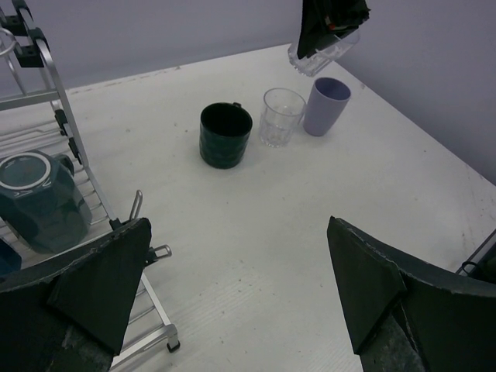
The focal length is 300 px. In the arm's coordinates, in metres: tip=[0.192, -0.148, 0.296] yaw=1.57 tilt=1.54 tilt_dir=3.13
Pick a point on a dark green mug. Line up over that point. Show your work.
Dark green mug: pixel (226, 123)
Going straight down, the gripper lands at: (203, 359)
Error right in the image ~ 0.005 m
Error up in the image ~ 0.375 m
Image right, in the arm's axes = (cos(yaw), sin(yaw)) = (cos(1.57), sin(1.57)) = (0.001, 1.000)
Image up, in the arm's axes = (-sin(yaw), cos(yaw)) = (-1.000, 0.001)
Move = error right * image right + error up * image up = 0.005 * (0.001, 1.000) + 0.375 * (-1.000, 0.001) = (-0.375, 0.005) m
Goal = tip + move = (0.192, -0.148) + (-0.375, 0.005) = (-0.183, -0.143) m
Distance to move = sqrt((-0.375)**2 + 0.005**2) = 0.375 m
Lined up to begin with (within 0.02 m)? 0.375 >= 0.02, so no
